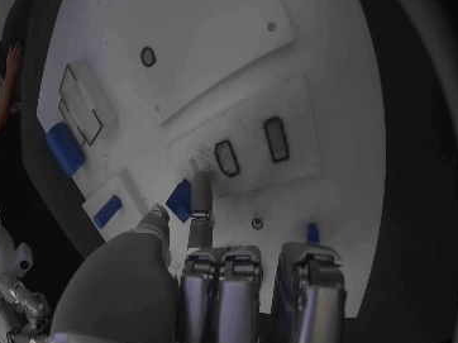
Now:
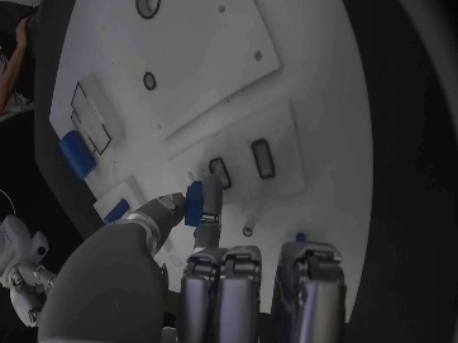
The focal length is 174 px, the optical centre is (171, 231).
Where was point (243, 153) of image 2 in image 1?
[254, 134]
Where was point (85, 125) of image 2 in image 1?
[74, 115]
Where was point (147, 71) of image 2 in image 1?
[145, 46]
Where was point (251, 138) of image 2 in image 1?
[263, 116]
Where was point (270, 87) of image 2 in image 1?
[283, 62]
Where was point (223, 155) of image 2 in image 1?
[231, 137]
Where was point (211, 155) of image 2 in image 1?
[217, 138]
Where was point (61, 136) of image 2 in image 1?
[47, 129]
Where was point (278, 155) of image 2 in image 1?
[293, 134]
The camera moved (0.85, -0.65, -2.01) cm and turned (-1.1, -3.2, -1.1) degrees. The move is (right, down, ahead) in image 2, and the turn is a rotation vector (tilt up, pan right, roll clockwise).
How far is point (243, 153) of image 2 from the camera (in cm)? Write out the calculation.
Match in image 1: (254, 134)
Lens distortion: too large to triangulate
Depth: about 11.6 cm
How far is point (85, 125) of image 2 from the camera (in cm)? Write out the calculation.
Match in image 1: (74, 115)
Lens distortion: too large to triangulate
Depth: about 19.7 cm
